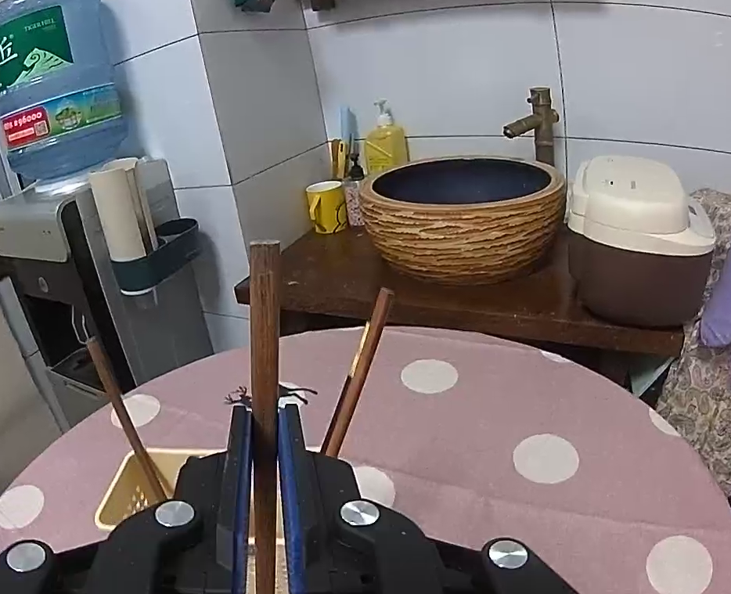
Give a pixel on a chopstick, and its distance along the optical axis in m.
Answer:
(263,419), 0.115 m

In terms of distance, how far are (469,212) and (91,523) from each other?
629 millimetres

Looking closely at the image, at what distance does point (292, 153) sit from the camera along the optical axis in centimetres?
104.0

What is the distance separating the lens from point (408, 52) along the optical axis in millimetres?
998

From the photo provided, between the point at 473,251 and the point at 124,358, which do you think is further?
the point at 124,358

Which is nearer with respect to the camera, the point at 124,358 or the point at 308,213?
the point at 124,358

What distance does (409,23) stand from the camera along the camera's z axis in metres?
0.962

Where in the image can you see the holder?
(136,498)

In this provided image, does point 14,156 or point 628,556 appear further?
point 14,156

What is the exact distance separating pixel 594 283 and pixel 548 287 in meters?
0.128

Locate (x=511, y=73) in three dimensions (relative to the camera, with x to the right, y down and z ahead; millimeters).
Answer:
(336, -473, 936)

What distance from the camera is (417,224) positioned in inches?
28.60

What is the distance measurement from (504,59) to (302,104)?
0.479m

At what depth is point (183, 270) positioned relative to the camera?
0.981 m

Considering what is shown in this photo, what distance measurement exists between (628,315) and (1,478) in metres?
1.323

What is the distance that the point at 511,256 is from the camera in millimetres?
734

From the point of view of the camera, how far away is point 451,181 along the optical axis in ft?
3.232

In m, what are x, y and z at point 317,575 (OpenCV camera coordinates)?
(-0.006, 0.043, 0.065)

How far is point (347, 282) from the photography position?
2.780 ft
